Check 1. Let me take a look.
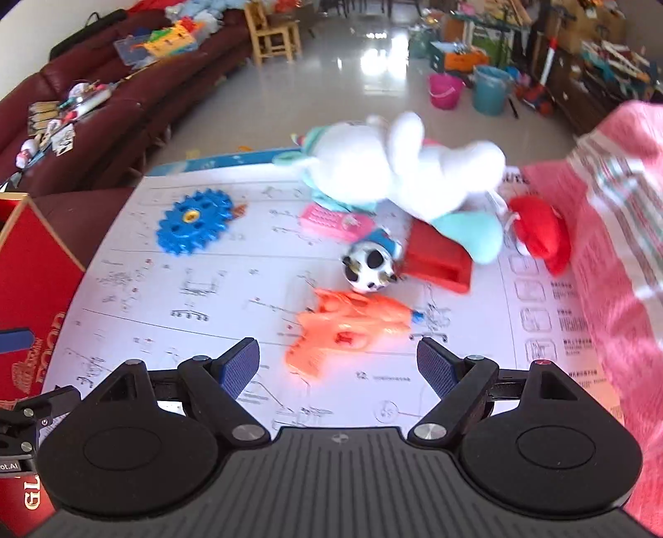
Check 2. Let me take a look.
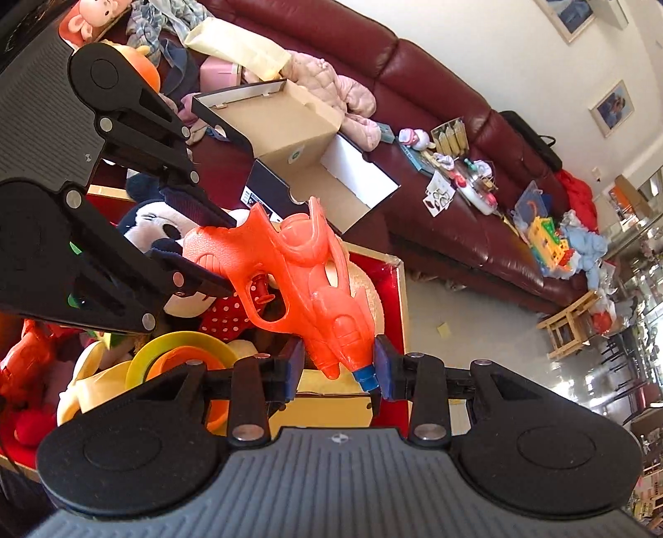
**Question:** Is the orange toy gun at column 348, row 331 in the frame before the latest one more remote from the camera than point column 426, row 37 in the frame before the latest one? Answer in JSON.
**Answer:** {"answer": false}

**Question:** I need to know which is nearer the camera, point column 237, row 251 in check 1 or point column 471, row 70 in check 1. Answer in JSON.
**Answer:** {"answer": "point column 237, row 251 in check 1"}

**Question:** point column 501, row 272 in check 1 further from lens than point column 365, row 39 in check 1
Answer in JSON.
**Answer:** {"answer": false}

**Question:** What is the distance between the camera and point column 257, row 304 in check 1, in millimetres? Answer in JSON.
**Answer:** {"answer_mm": 326}

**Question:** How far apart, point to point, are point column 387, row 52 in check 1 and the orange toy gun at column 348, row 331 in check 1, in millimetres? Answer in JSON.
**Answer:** {"answer_mm": 2742}

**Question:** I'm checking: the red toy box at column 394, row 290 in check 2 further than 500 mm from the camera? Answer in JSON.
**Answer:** {"answer": false}

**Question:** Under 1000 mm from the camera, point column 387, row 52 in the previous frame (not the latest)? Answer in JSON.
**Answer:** {"answer": false}

